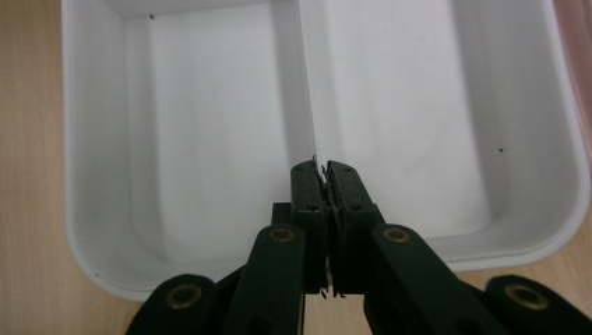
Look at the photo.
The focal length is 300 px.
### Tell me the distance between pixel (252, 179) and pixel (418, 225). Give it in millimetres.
112 millimetres

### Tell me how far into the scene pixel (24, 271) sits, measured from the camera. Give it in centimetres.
22.0 centimetres

